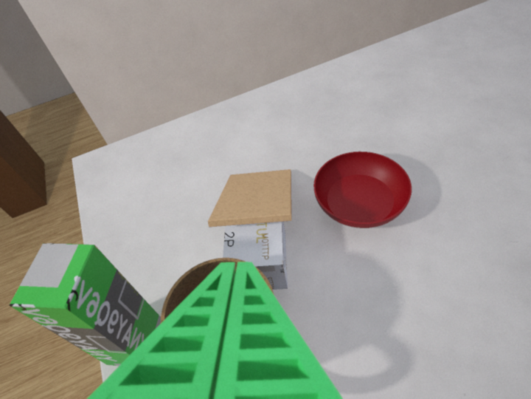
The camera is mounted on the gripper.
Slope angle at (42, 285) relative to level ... 0 degrees
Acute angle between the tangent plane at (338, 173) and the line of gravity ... 42 degrees
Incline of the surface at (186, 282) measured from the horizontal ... 90 degrees
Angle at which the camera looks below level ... 50 degrees
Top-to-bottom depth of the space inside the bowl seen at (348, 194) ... 20 mm
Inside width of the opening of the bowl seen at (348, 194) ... 83 mm
